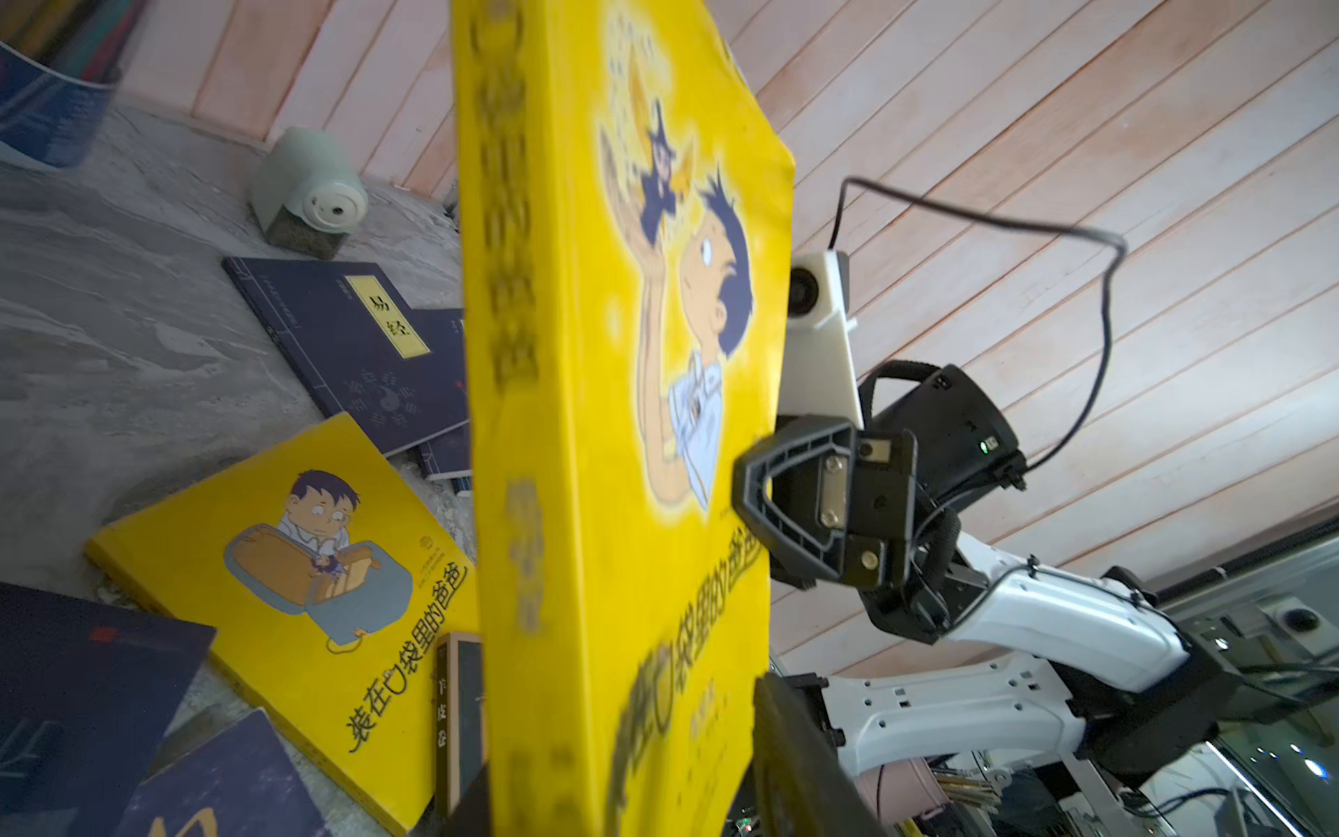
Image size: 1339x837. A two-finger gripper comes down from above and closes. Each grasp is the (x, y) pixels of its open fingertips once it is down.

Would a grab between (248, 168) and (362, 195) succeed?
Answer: Yes

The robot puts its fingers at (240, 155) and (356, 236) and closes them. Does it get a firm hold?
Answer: No

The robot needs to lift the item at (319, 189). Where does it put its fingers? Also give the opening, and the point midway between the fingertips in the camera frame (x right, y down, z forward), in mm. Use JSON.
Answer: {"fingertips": [[262, 146], [369, 225]], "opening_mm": 88, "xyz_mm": [-294, -195, 405]}

